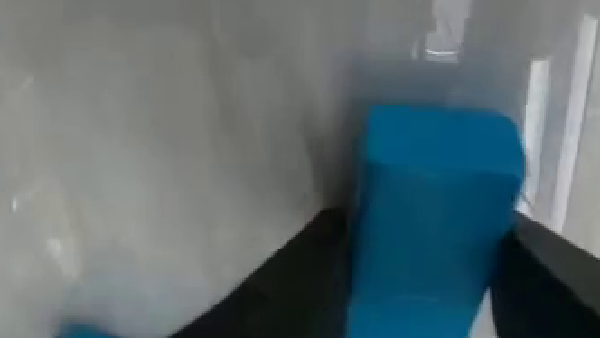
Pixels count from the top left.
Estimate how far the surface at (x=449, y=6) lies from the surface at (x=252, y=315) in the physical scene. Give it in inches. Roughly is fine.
2 in or so.
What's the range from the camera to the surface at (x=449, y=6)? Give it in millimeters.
82 mm.
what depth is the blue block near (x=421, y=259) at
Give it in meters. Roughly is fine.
0.09 m or so.
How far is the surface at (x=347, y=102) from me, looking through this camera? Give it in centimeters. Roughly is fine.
That's 9 cm.
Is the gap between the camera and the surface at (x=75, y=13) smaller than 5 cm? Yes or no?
No.
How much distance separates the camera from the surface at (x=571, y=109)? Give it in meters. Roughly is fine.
Approximately 0.09 m.
